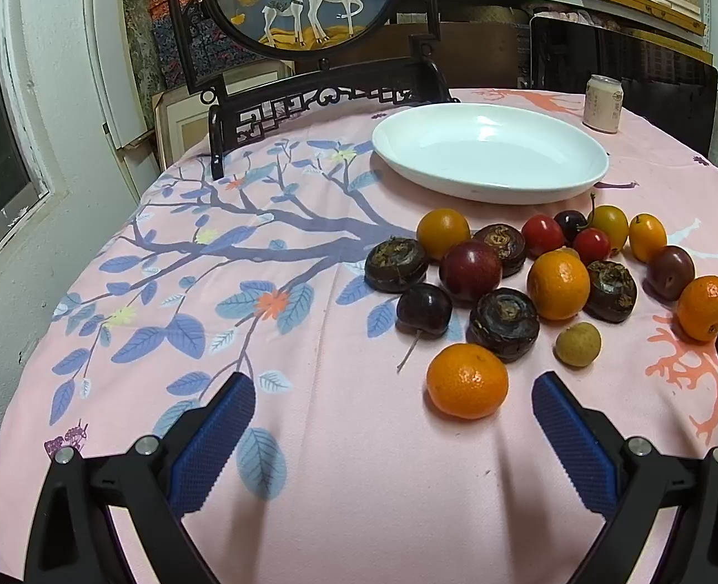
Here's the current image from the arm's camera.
<question>How far into the scene is pixel [500, 261], counting from the camera in metres? Format: JSON</question>
<answer>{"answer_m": 0.192}</answer>
<question>At what distance from the camera does pixel [288, 127] appear in metres? Format: JSON</question>
<answer>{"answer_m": 0.502}</answer>
<question>Looking at this photo, what's the depth of pixel [231, 483] in metres? Format: JSON</question>
<answer>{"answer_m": 0.142}</answer>
<question>Tell me the distance from the camera to pixel [357, 255]. In metres, please. Format: JSON</question>
<answer>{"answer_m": 0.250}</answer>
<question>Please give distance of pixel [500, 261] from pixel [280, 137]. In metres, please. Format: JSON</question>
<answer>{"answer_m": 0.407}</answer>
<question>Please report the distance between the lens and pixel [504, 459]. In metres, please. Format: JSON</question>
<answer>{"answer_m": 0.133}</answer>
